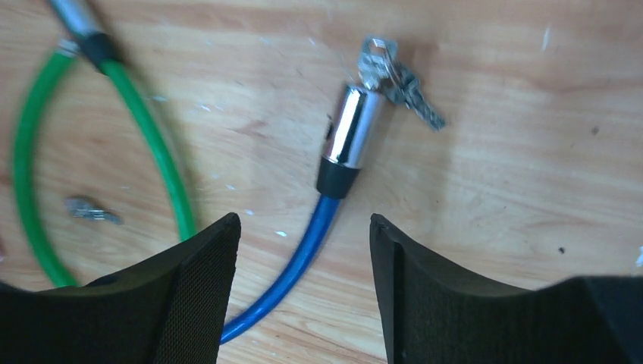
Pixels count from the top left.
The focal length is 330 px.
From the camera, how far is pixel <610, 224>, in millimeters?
158 mm
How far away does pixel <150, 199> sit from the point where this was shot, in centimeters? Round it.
25 cm
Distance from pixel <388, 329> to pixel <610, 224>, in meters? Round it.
0.13 m
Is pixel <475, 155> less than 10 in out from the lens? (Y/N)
Y
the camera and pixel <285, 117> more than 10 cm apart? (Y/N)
Y
